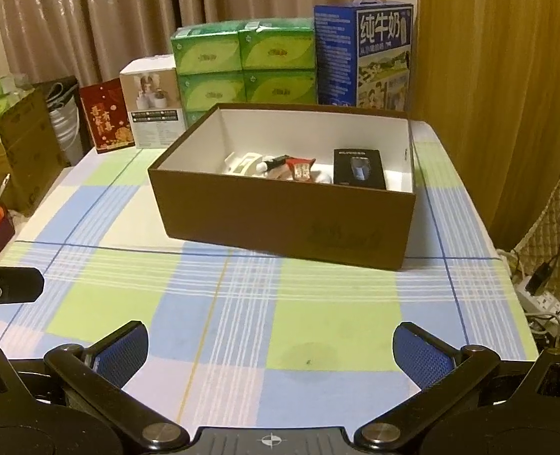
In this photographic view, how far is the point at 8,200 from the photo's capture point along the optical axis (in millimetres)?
1113

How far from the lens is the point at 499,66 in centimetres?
71.2

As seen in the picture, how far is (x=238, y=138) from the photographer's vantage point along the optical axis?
2.266 ft

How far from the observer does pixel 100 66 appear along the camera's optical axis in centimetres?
151.2

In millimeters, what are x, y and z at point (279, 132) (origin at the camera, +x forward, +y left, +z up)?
(663, 0, 171)

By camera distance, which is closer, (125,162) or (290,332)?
(290,332)

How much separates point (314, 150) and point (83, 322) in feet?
1.558

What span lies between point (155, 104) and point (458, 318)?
67.6 cm

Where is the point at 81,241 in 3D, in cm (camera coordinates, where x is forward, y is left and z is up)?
(55.5, 32.5, -2.2)

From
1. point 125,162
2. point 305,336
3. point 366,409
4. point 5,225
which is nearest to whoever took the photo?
point 366,409

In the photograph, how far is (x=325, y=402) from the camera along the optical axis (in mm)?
338

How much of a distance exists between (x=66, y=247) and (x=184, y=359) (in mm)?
316

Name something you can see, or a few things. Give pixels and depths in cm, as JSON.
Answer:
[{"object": "red packet", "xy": [300, 167], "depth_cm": 62.9}, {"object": "black case", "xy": [360, 169], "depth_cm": 58.1}, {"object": "brown open box", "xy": [287, 219], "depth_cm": 46.7}, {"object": "checked tablecloth", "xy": [232, 305], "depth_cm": 44.6}]

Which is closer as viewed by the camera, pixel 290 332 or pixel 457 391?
pixel 457 391

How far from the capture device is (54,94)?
139.2 cm

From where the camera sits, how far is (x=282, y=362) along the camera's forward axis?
14.93 inches

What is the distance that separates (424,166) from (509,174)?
17.02 inches

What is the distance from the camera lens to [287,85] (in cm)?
67.4
